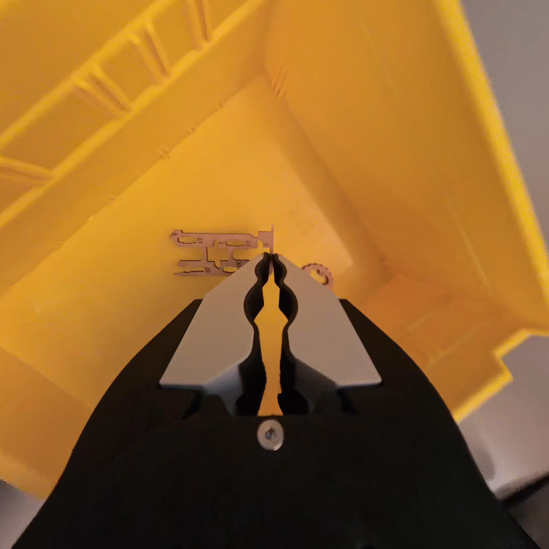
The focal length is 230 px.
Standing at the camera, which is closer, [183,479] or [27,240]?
[183,479]

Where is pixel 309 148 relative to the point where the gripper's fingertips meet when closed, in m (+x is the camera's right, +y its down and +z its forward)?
(0.027, -0.077, 0.013)

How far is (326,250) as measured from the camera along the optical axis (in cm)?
18.6

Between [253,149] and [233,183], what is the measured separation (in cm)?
2.7

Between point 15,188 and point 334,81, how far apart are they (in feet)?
0.493

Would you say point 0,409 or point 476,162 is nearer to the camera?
point 476,162

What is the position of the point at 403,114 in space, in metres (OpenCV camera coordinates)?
(0.055, -0.069, 0.099)

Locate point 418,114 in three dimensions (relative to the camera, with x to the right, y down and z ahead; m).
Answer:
(0.059, -0.066, 0.094)

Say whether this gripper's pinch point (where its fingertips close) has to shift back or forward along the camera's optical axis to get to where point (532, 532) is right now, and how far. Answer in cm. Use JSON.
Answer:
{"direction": "forward", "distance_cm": 21.6}

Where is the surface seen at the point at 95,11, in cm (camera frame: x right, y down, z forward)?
(-5.1, -7.5, 6.6)

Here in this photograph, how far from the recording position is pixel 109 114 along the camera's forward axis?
9.7 centimetres

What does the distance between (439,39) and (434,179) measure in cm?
5.2

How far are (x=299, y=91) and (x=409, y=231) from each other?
0.109 metres

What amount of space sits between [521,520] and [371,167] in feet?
1.972

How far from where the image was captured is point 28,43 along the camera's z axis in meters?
0.062

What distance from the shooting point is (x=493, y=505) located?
4.4 cm

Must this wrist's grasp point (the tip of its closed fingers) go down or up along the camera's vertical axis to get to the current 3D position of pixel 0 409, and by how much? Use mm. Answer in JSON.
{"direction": "down", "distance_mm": 98}

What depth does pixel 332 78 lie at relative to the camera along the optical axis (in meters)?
0.114

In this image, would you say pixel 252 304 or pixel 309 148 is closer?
pixel 252 304

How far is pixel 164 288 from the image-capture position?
0.564ft

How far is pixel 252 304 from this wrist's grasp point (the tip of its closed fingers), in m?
0.060

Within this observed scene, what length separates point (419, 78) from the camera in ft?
0.279

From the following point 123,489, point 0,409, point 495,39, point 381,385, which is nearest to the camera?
point 123,489

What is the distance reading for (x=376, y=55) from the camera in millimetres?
91

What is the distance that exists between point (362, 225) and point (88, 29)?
6.96 inches

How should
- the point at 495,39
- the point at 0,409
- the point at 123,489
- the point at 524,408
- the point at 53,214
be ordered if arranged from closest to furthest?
the point at 123,489, the point at 53,214, the point at 0,409, the point at 495,39, the point at 524,408

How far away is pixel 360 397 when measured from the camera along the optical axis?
0.200ft
